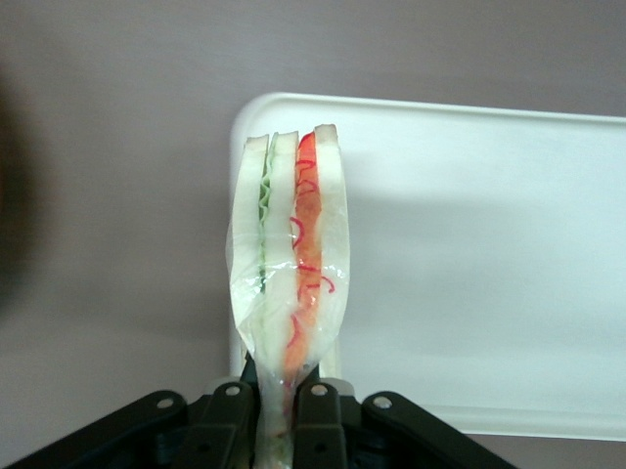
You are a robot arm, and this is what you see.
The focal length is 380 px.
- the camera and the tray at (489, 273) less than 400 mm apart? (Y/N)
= Y
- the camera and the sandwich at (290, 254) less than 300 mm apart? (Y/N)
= Y
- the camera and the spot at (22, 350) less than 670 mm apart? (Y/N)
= Y
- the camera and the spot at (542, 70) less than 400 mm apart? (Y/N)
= Y
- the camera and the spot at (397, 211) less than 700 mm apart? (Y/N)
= Y
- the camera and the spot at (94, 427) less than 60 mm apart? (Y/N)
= N
